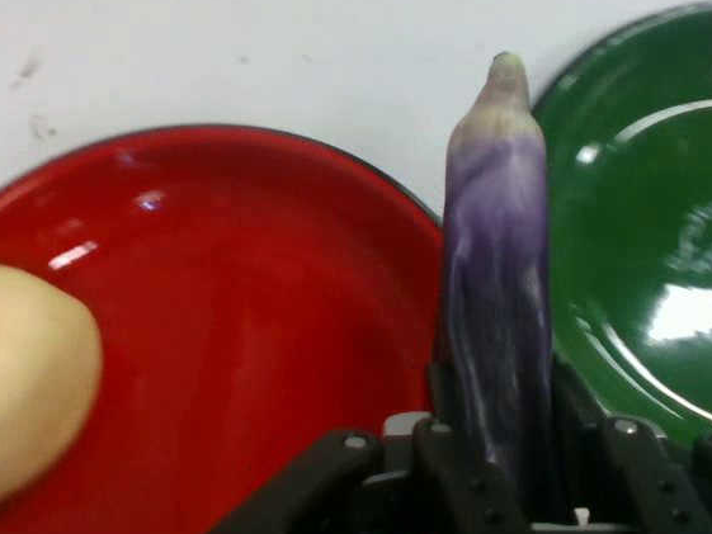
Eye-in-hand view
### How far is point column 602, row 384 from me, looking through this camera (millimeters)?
286 millimeters

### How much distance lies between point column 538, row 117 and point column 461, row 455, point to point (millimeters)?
240 millimeters

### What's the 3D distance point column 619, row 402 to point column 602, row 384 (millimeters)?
9 millimeters

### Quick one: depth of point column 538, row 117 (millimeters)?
333 millimeters

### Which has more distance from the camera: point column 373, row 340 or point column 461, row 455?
point column 373, row 340

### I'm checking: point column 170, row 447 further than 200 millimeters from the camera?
yes

